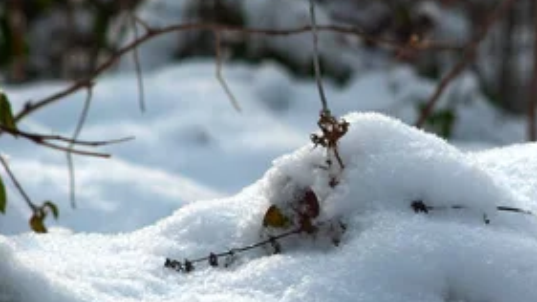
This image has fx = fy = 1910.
Query: How far back from the lens is the thin branch @ (x=222, y=29), in m? A rough figure will do. Answer in JSON.
Result: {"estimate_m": 1.8}
